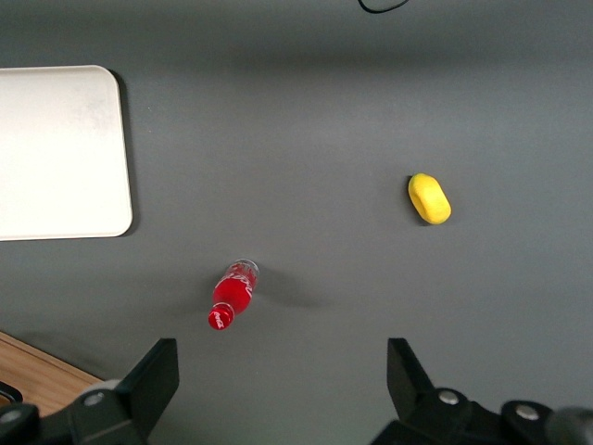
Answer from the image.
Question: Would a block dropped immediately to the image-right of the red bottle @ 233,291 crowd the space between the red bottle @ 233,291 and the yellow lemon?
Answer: yes

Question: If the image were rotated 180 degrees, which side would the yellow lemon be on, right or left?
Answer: left

